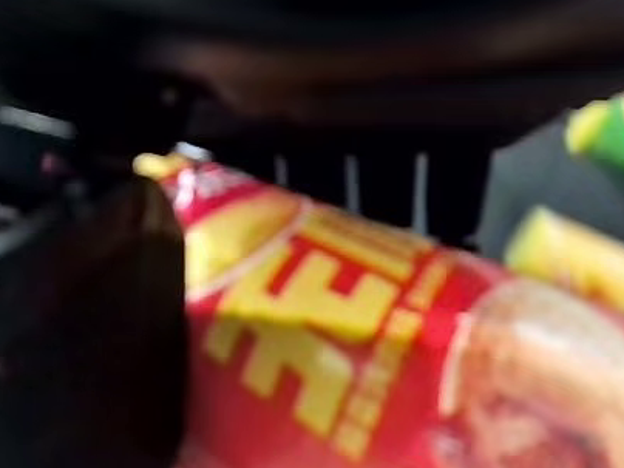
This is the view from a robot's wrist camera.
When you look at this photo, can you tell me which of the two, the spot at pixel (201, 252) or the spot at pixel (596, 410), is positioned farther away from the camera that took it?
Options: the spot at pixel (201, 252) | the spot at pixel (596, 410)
the spot at pixel (201, 252)
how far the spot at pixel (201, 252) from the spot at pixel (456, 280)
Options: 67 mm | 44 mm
44 mm
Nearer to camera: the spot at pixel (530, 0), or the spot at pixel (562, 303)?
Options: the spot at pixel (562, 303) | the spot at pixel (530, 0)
the spot at pixel (530, 0)
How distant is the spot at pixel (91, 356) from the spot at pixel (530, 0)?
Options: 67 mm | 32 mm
67 mm
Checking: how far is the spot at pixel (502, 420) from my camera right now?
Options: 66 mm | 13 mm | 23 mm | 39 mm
66 mm
